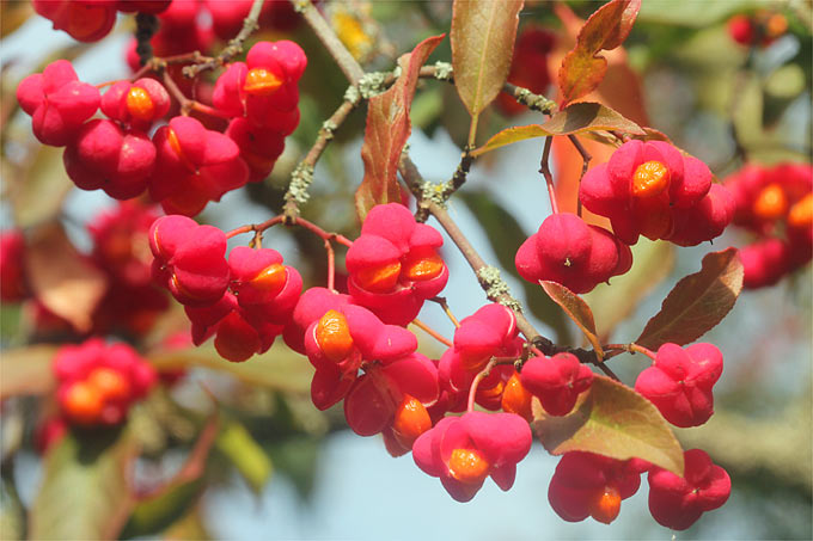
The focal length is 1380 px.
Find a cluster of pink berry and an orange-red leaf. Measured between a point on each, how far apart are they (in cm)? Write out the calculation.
Cluster of pink berry: pixel (428, 385), depth ≈ 16.5 cm
Orange-red leaf: pixel (389, 131), depth ≈ 17.4 cm
Difference across the image ≈ 3.2 cm
Depth difference = 17.4 − 16.5 = 0.9 cm
Distance = √(difference across the image² + depth difference²) = √(3.2² + 0.9²) = 3.3 cm
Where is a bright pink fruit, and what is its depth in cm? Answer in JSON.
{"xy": [572, 253], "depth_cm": 16.4}
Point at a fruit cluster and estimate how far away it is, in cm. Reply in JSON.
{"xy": [175, 143], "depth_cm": 18.5}
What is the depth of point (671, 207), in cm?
16.7
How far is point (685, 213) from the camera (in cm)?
16.9
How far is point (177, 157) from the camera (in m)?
0.186
